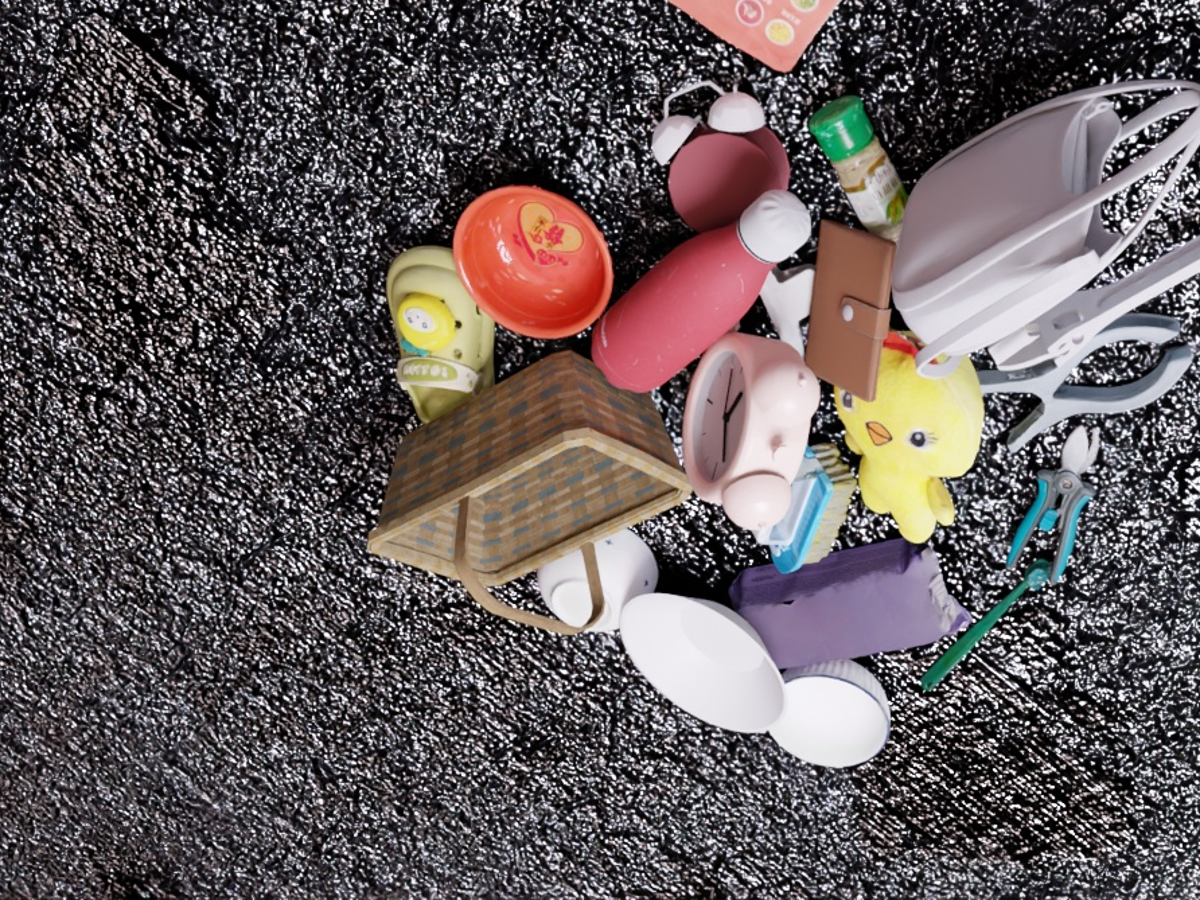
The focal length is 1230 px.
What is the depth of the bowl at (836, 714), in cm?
117.1
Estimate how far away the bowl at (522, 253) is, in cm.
97.7
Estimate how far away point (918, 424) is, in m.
0.92
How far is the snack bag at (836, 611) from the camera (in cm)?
110.8
